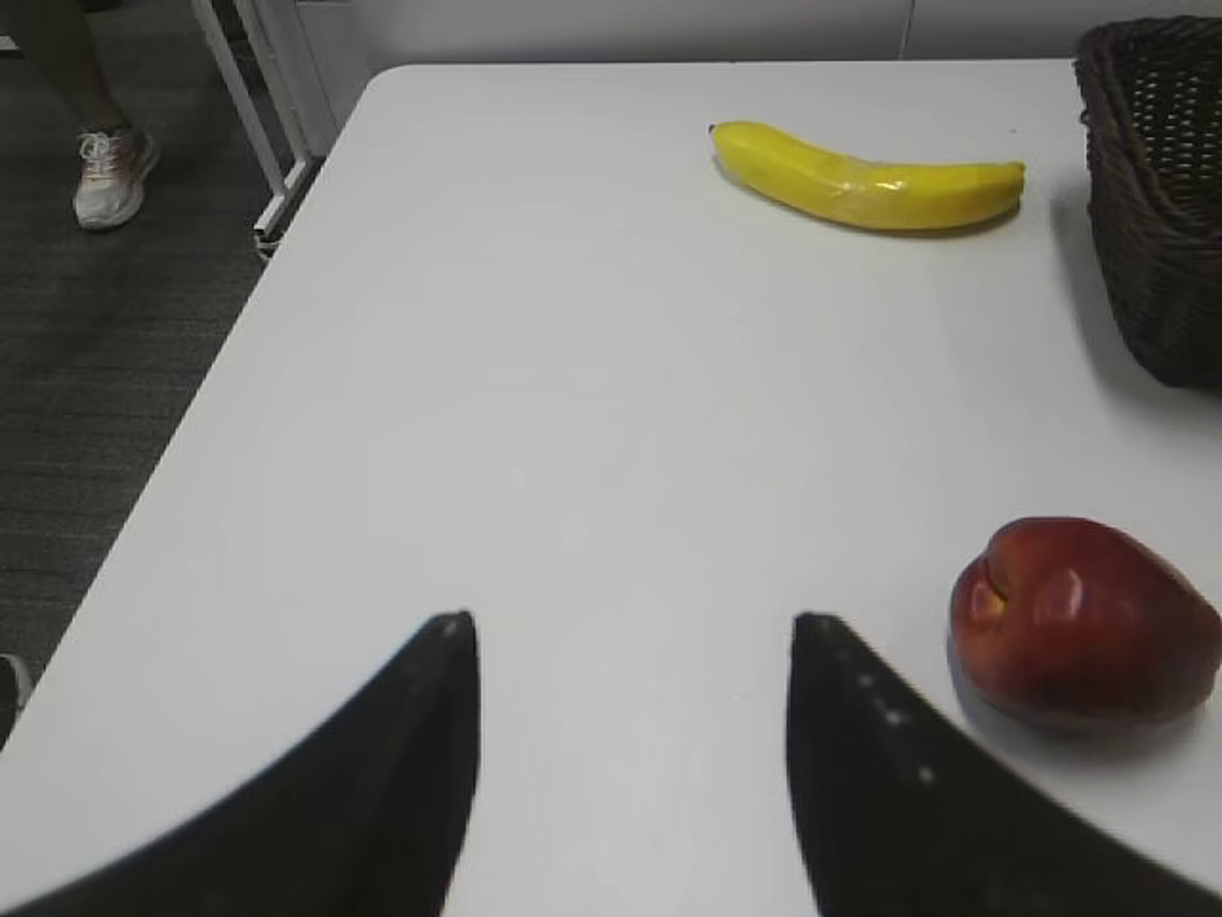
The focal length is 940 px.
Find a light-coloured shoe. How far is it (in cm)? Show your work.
Position in the image: (121, 157)
Edge pixels: (111, 228), (121, 129)
Size in pixels = √((121 - 111)² + (228 - 129)²) = 100 px
Physical size ≈ 18.1 cm
Depth = focal length · physical size / size in pixels = 940 · 18.1 / 100 = 170.1 cm
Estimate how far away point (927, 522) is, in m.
0.38
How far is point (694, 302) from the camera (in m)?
0.48
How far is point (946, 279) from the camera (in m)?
0.47
